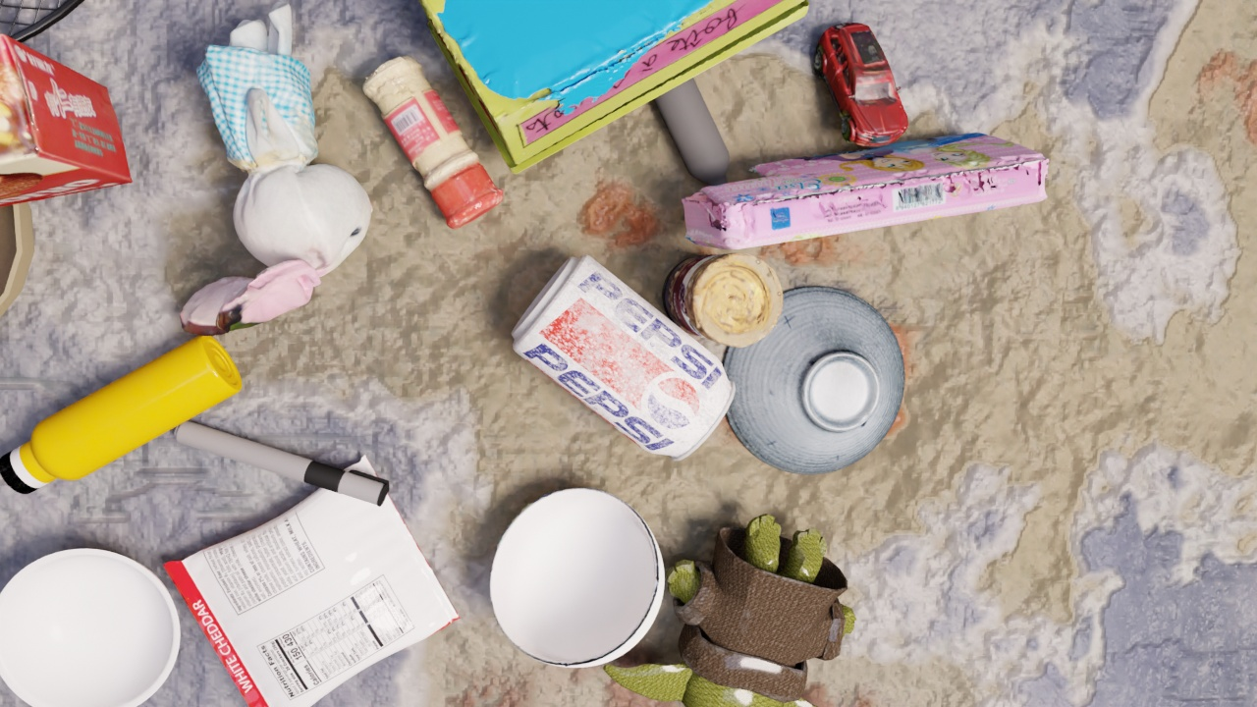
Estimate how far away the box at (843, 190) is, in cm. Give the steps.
Edge pixels: (683, 216), (1047, 160)
Real size ≈ 23.7 cm
Apparent size = √((1047 - 683)² + (216 - 160)²) = 368 px
Focal length ≈ 900 px
Depth = focal length × real size / apparent size = 900 × 23.7 / 368 = 58.0 cm
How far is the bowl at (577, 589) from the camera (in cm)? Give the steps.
Edge pixels: (577, 487), (577, 668)
Real size ≈ 12.0 cm
Apparent size = 668 - 487 = 181 px
Depth = focal length × real size / apparent size = 900 × 12.0 / 181 = 59.7 cm
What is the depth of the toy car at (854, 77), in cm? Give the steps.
Edge pixels: (833, 25), (885, 144)
Real size ≈ 8.7 cm
Apparent size = √((885 - 833)² + (144 - 25)²) = 130 px
Depth = focal length × real size / apparent size = 900 × 8.7 / 130 = 60.2 cm
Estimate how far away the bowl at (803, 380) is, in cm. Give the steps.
Edge pixels: (813, 286), (813, 474)
Real size ≈ 12.9 cm
Apparent size = 474 - 286 = 188 px
Depth = focal length × real size / apparent size = 900 × 12.9 / 188 = 61.8 cm
